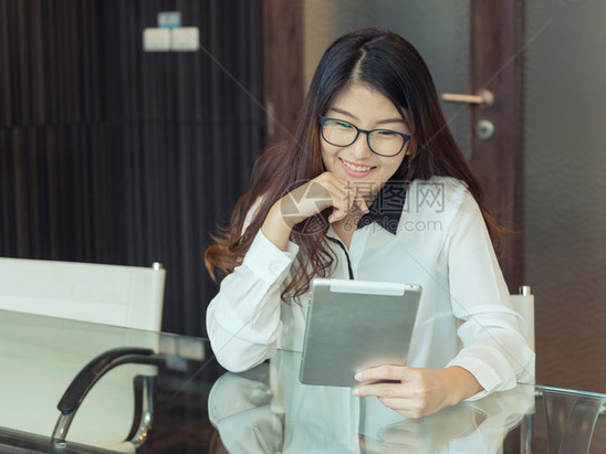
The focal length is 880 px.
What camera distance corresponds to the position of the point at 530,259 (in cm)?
254

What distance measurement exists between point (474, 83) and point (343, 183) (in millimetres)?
1286

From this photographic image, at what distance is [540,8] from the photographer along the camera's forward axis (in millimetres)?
2421

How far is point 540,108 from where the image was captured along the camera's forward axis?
246 cm

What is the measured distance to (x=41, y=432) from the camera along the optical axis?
1213 mm

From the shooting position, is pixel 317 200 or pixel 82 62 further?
pixel 82 62

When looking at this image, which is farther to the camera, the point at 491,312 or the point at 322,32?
the point at 322,32

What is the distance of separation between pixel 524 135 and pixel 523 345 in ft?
4.15

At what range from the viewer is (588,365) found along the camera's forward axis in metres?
2.47

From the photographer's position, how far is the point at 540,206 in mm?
2502

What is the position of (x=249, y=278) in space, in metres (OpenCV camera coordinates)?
(-0.08, 0.08, 1.39)

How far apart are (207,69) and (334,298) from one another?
2058 millimetres

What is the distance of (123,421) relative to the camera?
1260 millimetres

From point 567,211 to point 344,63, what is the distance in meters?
1.29

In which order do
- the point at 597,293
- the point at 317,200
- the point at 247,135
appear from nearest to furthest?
the point at 317,200 → the point at 597,293 → the point at 247,135

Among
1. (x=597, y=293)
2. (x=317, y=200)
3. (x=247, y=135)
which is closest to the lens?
(x=317, y=200)

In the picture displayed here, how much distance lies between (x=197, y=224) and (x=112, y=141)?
0.44m

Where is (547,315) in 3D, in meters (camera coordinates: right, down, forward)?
(0.71, 0.26, 2.54)

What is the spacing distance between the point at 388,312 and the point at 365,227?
45cm

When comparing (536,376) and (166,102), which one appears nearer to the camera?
(536,376)

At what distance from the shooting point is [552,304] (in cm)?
252

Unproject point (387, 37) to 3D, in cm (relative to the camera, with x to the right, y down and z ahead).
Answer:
(13, -30, 139)

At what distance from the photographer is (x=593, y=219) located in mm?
2414
